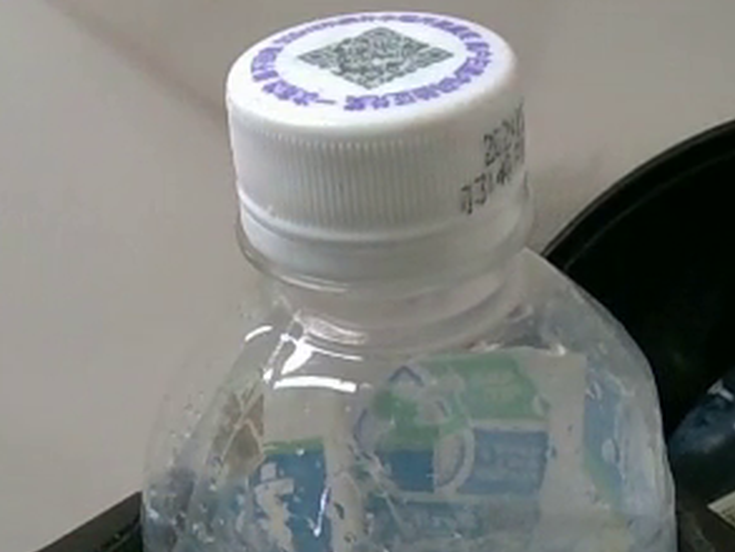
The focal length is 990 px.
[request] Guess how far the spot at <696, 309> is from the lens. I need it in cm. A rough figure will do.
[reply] 41 cm
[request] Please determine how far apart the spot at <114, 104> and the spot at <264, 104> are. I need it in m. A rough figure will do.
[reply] 0.71 m
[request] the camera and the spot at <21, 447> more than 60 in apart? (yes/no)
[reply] No
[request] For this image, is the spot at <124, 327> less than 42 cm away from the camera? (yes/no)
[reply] No
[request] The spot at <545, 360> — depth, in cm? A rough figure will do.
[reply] 11 cm
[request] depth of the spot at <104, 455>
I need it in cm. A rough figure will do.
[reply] 73 cm
